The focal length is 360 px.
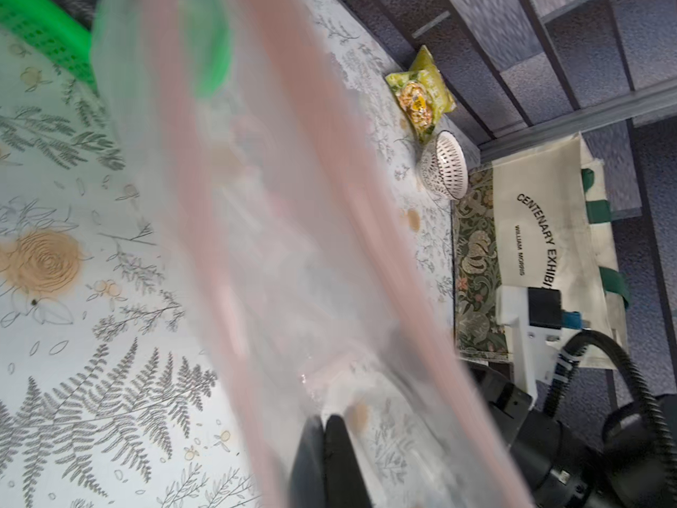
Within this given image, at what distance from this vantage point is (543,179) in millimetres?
609

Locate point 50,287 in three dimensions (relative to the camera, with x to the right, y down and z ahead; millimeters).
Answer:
(-203, 21, 244)

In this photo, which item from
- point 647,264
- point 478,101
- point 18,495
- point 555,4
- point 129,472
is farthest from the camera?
point 478,101

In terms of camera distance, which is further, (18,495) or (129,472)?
(129,472)

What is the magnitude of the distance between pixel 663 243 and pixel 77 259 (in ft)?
2.895

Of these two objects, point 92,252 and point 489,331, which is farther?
point 489,331

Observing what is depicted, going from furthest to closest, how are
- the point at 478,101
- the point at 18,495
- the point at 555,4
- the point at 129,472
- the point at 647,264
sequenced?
the point at 478,101
the point at 647,264
the point at 555,4
the point at 129,472
the point at 18,495

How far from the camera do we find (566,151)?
0.587 meters

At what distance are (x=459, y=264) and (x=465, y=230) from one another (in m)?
0.062

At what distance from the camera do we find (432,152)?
58.6cm

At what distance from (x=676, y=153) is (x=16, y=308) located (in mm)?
985

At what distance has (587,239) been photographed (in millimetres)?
552

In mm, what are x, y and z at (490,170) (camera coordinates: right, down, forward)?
(284, -150, 688)

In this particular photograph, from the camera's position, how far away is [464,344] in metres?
0.675

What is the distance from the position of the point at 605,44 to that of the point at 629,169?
0.239 metres

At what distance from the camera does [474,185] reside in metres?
0.710

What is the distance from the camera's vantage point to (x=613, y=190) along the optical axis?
747 millimetres

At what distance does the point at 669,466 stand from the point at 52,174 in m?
0.422

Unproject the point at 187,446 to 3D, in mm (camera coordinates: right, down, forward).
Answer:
(-127, 149, 305)

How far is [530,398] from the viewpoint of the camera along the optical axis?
0.919 ft

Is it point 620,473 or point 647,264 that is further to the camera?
point 647,264

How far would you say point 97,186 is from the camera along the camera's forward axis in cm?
27.0

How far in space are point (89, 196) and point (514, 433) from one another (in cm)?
35.0
